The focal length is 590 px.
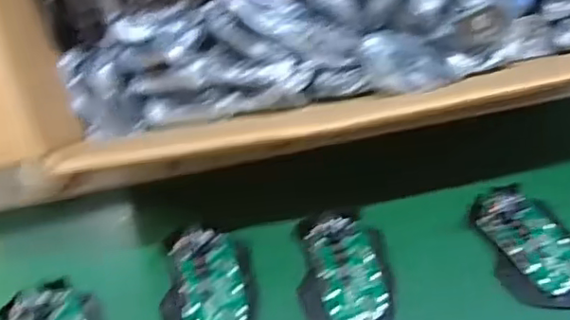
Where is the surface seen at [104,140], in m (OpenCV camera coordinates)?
(-0.142, -0.014, 0.494)

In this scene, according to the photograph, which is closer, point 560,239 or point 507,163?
point 560,239

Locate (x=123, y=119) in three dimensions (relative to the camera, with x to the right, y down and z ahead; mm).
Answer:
(-129, -32, 503)

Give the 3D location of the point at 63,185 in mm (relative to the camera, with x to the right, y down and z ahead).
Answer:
(-196, 24, 555)

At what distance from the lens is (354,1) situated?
18.26 inches

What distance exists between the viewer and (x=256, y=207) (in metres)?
0.795

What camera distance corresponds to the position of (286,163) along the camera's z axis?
2.611 feet

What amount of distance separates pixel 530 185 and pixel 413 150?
283 mm

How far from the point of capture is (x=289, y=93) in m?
0.489

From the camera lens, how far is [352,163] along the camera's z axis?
80.4cm

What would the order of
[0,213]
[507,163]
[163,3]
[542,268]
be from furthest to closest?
[507,163], [0,213], [163,3], [542,268]

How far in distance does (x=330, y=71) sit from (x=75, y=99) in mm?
200

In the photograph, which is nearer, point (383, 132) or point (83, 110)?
point (83, 110)

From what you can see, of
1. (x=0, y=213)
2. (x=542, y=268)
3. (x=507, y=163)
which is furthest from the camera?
(x=507, y=163)

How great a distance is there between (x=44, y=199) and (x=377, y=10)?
0.341 meters

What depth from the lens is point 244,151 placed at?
57.0cm

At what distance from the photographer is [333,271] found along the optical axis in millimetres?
466

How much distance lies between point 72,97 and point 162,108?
0.067 meters

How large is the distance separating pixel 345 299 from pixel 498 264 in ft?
0.422

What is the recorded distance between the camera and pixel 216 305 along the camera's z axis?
46.0cm

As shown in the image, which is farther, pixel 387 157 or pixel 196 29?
pixel 387 157

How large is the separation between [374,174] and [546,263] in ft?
1.232

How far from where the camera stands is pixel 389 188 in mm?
806
